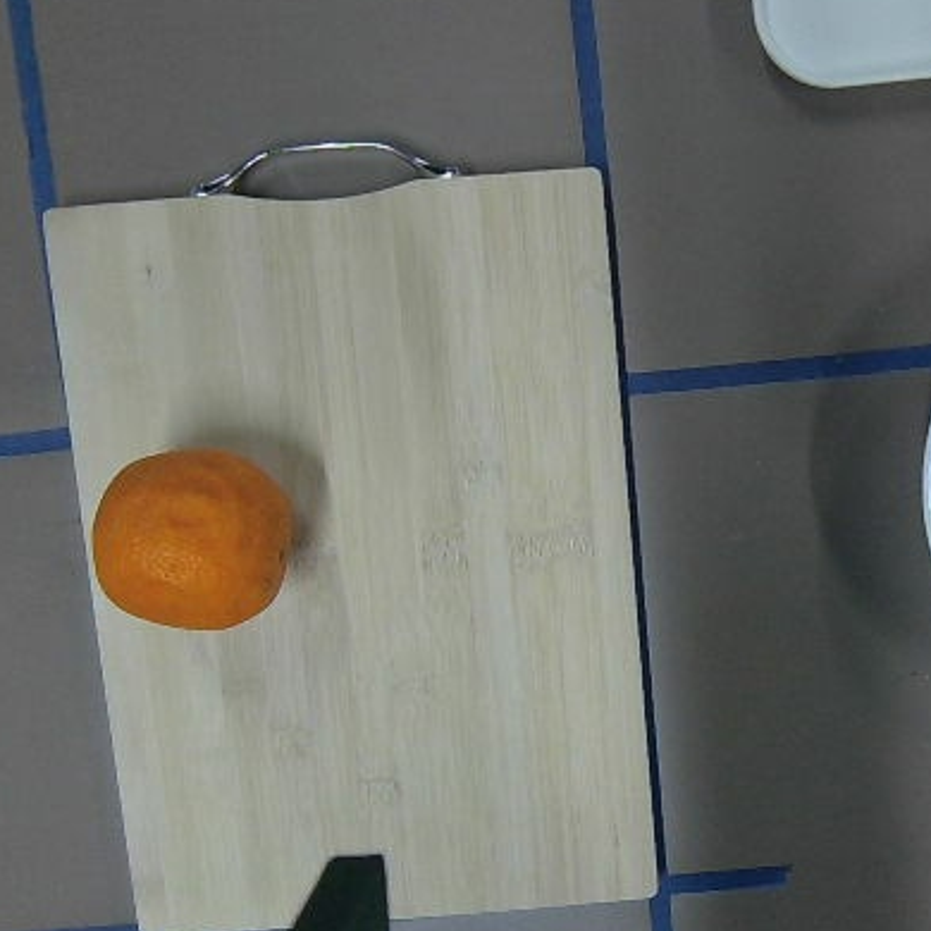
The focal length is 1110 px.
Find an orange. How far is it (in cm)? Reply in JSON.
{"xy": [196, 540], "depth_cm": 42.3}
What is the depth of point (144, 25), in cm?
47.4
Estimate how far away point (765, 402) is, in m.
0.50
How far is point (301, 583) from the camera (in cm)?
49.3
